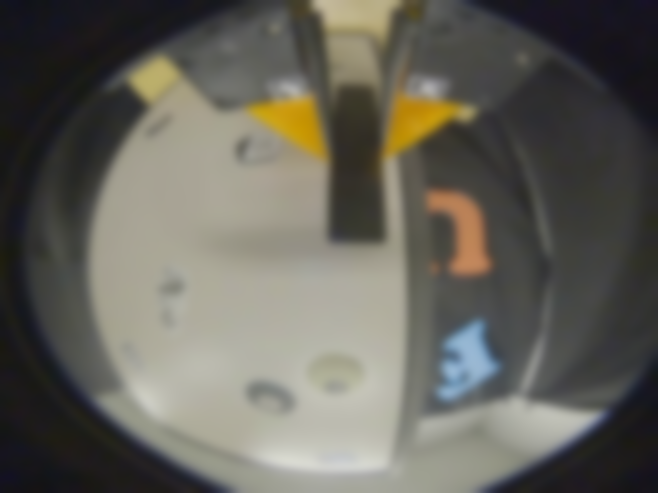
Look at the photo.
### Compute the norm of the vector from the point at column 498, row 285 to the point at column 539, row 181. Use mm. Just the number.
491

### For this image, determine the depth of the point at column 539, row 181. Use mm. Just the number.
494

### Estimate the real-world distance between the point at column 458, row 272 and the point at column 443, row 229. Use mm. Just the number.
171

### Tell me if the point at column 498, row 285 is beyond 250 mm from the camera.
Yes

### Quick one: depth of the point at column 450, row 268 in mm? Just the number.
638

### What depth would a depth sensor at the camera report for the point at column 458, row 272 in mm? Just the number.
633

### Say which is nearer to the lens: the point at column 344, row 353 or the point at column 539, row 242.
point at column 344, row 353

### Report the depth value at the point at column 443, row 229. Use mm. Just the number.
641

